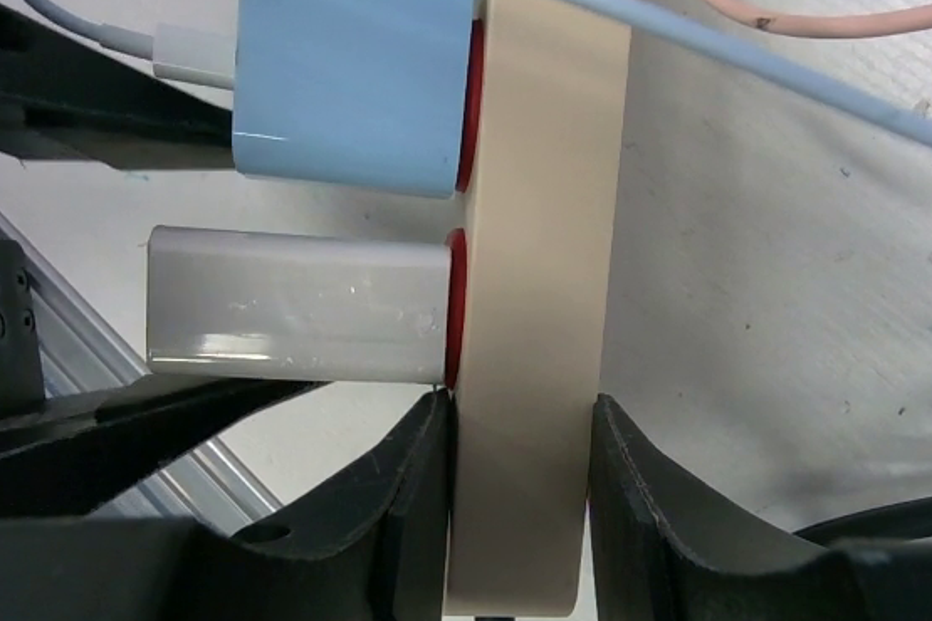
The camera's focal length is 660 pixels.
### Which is horizontally closer to the right edge of the image, the white charger block at (242, 304) or the beige socket strip?
The beige socket strip

### If a spotlight sweeping sideways lit the white charger block at (242, 304) first and then the beige socket strip, which way was it moving, right or left?
Right

